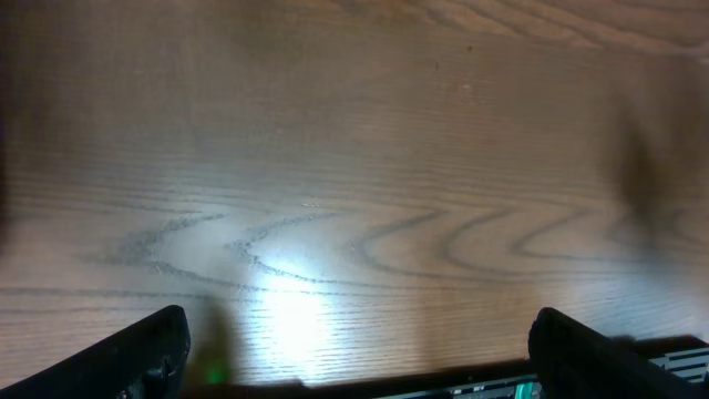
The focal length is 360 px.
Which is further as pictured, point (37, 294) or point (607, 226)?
point (607, 226)

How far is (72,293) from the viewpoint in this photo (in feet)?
1.033

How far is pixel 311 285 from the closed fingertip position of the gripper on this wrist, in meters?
0.282

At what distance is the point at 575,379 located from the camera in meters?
0.078

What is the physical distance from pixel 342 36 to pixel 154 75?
161 mm

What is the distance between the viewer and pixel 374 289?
1.271ft

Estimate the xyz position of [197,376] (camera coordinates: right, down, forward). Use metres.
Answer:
(-0.162, 0.178, 0.362)

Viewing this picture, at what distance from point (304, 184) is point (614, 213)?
1.264 ft

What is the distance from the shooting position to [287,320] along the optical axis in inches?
14.62

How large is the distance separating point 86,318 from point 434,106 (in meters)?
0.380

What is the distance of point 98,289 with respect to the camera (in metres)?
0.320

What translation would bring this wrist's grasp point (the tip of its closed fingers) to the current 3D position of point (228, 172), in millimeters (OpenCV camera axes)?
(-114, -59, 228)

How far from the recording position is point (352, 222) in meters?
0.363

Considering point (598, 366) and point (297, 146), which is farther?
point (297, 146)

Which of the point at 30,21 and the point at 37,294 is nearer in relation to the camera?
the point at 30,21

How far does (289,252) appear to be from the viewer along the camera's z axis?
35.5 centimetres

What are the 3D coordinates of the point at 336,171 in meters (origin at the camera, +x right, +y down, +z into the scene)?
(-0.020, -0.028, 0.347)

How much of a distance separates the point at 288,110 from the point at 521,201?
27.3 centimetres

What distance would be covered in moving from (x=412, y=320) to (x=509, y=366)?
0.163 meters

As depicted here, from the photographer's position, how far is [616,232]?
1.481ft

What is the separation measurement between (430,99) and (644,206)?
0.328 metres

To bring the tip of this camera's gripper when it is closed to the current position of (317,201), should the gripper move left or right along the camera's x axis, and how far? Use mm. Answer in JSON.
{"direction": "left", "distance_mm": 37}

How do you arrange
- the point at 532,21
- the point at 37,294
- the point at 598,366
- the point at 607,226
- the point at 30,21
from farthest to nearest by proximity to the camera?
the point at 607,226 > the point at 532,21 > the point at 37,294 > the point at 30,21 > the point at 598,366

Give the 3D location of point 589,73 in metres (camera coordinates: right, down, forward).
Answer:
(0.254, -0.138, 0.389)

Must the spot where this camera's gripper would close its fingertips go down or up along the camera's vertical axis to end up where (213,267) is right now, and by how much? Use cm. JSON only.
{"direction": "down", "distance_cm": 3.0}

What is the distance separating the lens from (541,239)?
0.425 m

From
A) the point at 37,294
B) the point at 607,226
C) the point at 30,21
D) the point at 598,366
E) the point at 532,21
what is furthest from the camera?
the point at 607,226
